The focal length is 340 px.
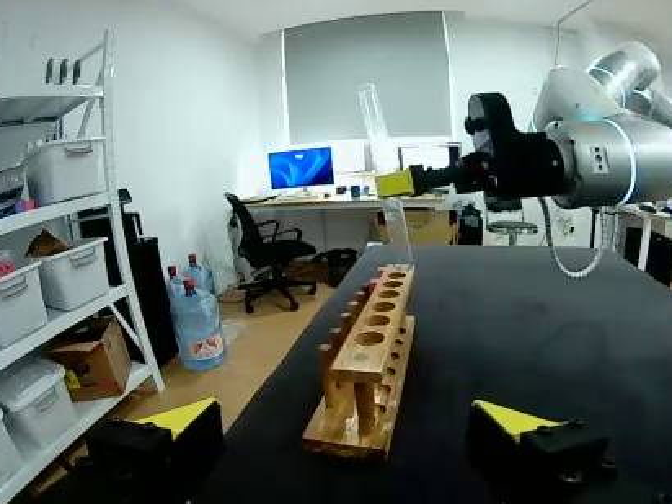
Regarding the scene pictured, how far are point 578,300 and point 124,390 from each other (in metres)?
1.628

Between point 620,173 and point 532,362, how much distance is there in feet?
0.759

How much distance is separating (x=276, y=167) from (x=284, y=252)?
3.323 feet

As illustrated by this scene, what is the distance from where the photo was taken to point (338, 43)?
2.690 meters

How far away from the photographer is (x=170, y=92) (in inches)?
80.99

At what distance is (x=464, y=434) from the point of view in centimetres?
24.1

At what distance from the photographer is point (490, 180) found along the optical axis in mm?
295

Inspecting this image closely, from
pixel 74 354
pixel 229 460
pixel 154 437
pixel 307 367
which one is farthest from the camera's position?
pixel 74 354

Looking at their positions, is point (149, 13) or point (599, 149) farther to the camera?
point (149, 13)

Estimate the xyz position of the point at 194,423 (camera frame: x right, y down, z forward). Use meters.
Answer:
(-0.041, 0.048, 0.083)

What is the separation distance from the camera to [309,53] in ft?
9.148

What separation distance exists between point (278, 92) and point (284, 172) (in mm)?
818

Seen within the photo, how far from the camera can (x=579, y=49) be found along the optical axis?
2.077m

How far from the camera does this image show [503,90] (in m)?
2.439

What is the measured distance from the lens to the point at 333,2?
7.480 ft

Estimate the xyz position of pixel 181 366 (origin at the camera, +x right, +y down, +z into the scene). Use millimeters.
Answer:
(-866, 622, 1706)

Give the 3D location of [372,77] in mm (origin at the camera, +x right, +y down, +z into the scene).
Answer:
(308, -1523, 2707)

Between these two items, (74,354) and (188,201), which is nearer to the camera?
(74,354)

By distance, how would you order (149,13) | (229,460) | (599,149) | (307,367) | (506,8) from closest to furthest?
1. (229,460)
2. (599,149)
3. (307,367)
4. (149,13)
5. (506,8)

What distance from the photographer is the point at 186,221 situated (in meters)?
2.370

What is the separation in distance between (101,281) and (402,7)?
113.41 inches

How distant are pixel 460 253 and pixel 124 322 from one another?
4.990 feet

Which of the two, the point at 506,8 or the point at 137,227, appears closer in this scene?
the point at 137,227
